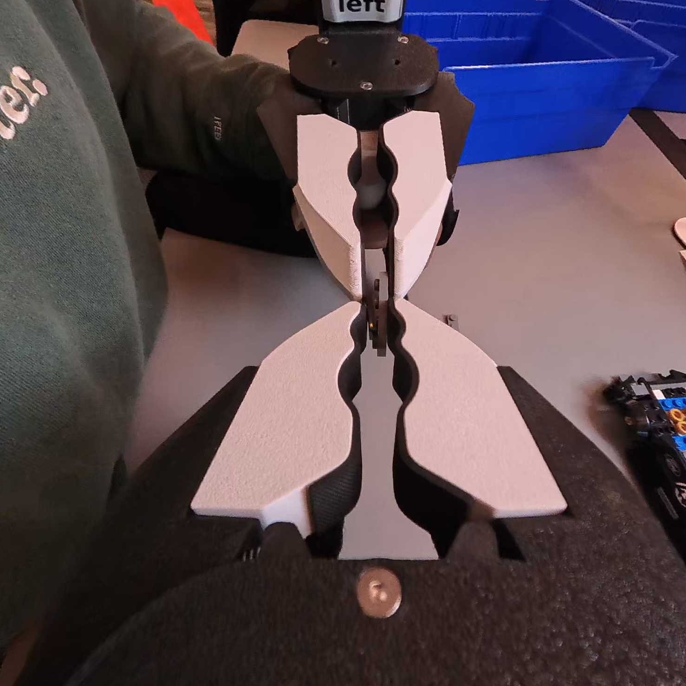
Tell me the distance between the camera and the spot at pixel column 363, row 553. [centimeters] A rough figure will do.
About 20 cm
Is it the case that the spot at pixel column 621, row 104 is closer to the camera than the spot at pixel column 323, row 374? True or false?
False
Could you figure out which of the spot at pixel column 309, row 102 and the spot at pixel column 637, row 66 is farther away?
The spot at pixel column 637, row 66
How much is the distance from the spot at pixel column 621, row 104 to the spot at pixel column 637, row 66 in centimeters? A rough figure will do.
About 5 cm
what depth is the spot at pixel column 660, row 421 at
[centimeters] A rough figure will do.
About 21 cm
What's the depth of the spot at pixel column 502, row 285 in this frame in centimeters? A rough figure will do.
About 30 cm
